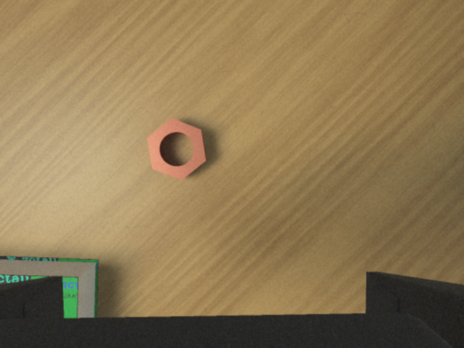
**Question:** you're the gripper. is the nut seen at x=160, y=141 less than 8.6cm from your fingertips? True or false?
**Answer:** False.

